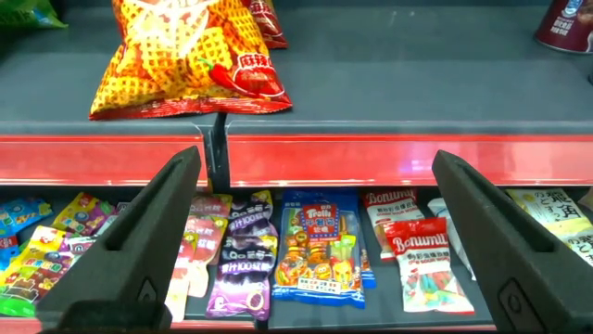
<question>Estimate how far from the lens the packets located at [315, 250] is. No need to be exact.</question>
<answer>The distance between the camera and the packets located at [315, 250] comes out to 0.47 meters.</answer>
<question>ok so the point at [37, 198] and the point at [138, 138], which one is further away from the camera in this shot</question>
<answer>In terms of distance to the camera, between the point at [37, 198] and the point at [138, 138] the larger belongs to the point at [37, 198].</answer>
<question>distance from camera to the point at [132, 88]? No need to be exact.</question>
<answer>From the lens, the point at [132, 88] is about 0.19 meters away.</answer>
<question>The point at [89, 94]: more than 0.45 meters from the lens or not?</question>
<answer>nope</answer>
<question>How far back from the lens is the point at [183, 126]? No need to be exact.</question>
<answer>The point at [183, 126] has a depth from the camera of 0.20 meters.</answer>
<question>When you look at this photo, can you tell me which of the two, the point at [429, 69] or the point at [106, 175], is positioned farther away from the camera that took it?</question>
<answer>Of the point at [429, 69] and the point at [106, 175], the more remote from the camera is the point at [429, 69].</answer>
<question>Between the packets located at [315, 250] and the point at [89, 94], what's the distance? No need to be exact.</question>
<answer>In the real scene, the packets located at [315, 250] and the point at [89, 94] are separated by 0.36 meters, point to point.</answer>
